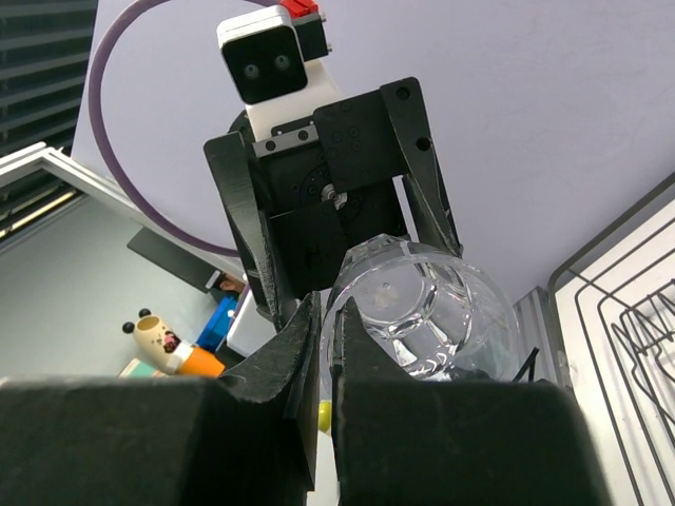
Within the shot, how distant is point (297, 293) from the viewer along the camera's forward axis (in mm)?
240

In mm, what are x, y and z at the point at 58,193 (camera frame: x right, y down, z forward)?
(-2282, -455, 3255)

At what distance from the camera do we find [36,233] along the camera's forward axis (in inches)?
120.50

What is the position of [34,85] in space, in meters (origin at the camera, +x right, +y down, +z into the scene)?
(-1.885, -0.998, 2.478)

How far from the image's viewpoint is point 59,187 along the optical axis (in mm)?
3261

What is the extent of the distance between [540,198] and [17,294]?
3.316m

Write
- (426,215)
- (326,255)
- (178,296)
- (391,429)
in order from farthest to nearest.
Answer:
1. (178,296)
2. (326,255)
3. (426,215)
4. (391,429)

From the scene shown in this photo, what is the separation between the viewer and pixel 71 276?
2.960 meters

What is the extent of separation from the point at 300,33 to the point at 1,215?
361.7 centimetres

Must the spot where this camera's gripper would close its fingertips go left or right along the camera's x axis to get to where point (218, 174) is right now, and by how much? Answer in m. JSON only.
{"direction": "left", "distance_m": 0.060}

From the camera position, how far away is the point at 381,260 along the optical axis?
159 mm

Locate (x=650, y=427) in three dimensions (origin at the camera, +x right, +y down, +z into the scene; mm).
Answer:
(314, 182, 422)

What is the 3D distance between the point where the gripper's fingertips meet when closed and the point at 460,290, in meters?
0.055

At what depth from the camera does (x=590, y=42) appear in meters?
0.516

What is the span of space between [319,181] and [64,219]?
3.698 metres

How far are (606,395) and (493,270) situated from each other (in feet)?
0.944

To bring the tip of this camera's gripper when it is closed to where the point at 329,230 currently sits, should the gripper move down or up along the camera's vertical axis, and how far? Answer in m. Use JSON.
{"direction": "up", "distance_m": 0.030}

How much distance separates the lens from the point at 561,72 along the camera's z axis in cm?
54.1

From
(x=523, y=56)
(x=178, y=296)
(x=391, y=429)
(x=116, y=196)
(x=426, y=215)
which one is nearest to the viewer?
(x=391, y=429)

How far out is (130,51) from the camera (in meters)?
0.668

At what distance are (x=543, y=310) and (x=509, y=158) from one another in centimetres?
26.1

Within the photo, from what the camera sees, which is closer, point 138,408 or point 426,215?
point 138,408

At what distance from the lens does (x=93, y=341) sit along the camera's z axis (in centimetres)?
273.9

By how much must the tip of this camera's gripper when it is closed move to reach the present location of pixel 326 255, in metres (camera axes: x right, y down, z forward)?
(-0.006, -0.016, 0.090)

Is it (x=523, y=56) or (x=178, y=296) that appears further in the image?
(x=178, y=296)

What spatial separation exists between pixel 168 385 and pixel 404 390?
0.019 meters

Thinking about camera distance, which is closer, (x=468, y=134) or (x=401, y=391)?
(x=401, y=391)
